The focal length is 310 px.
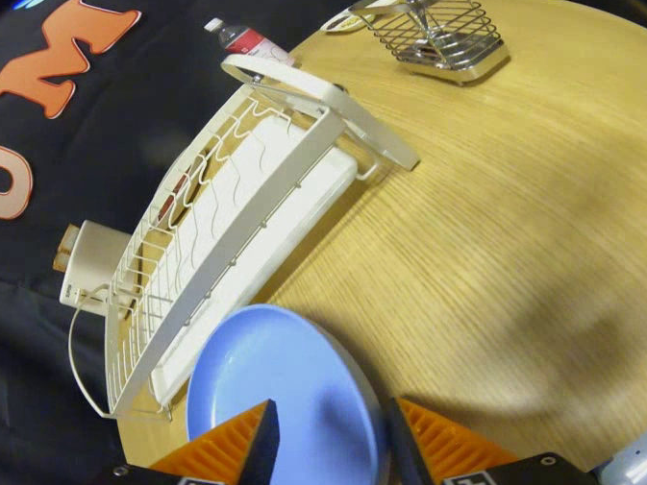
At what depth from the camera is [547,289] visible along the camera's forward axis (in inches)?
4.18

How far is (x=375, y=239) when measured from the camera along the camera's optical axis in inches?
7.49

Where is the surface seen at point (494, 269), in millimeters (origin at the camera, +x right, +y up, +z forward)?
(78, -12, 128)

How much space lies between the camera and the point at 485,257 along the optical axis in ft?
0.440

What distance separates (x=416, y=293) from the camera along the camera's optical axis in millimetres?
152

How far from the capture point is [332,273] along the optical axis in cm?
20.2

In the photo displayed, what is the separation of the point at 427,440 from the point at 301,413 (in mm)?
97

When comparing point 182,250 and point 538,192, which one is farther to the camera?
point 182,250

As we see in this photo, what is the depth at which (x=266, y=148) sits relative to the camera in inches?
14.11

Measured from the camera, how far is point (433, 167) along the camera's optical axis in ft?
0.602

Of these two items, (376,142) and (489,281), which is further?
(376,142)

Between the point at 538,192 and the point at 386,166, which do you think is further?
the point at 386,166

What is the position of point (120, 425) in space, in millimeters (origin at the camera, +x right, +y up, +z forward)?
(-407, -397, 418)

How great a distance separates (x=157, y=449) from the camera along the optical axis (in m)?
0.282

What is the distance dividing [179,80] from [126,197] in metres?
0.387

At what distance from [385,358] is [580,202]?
5.17 inches

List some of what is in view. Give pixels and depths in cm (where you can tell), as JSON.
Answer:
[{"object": "white dish rack", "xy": [220, 236]}, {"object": "blue plate", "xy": [288, 400]}, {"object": "table", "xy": [519, 236], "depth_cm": 12.6}, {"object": "wire basket", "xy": [447, 39]}, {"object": "desk", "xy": [548, 207], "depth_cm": 12.0}]

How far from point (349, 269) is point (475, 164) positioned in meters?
0.106
